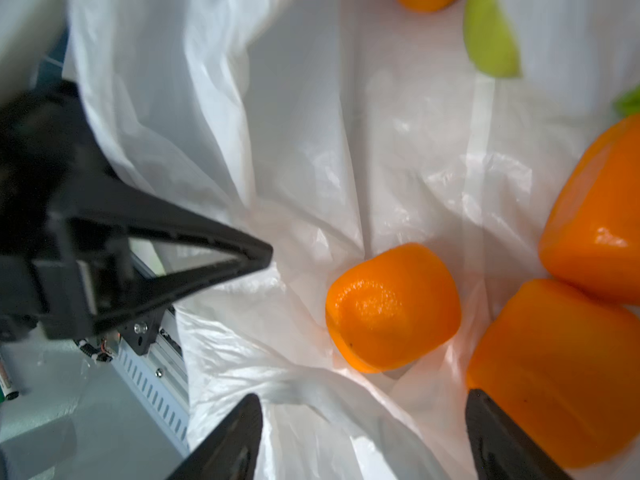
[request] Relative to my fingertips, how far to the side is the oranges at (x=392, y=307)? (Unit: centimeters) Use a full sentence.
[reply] Relative to the jaws, the side-to-side position of the oranges at (x=392, y=307) is 1.7 cm to the right.
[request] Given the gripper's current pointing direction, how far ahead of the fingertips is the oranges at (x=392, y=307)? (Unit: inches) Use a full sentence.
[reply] Along the gripper's pointing direction, the oranges at (x=392, y=307) lies ahead of the fingertips by 1.8 in.
